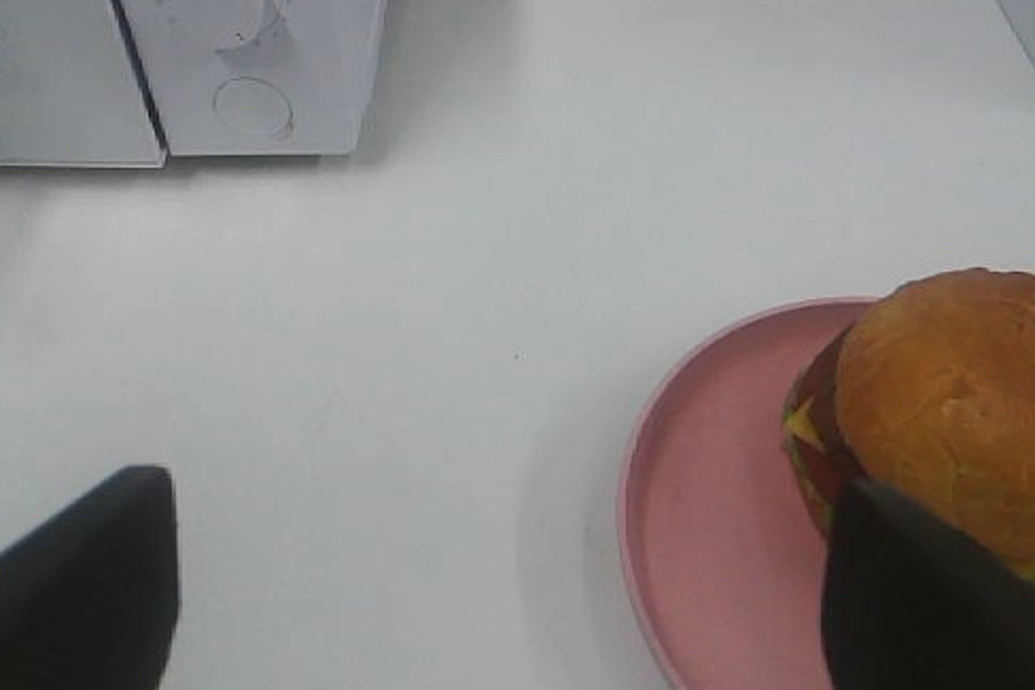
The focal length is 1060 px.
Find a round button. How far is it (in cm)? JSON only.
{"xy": [249, 107], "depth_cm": 50.2}
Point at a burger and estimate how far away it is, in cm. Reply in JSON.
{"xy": [1000, 395], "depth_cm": 29.7}
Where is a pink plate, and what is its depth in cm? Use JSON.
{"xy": [720, 544], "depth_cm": 37.8}
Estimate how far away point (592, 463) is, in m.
0.412
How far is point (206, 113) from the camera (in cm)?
50.5
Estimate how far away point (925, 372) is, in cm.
31.0
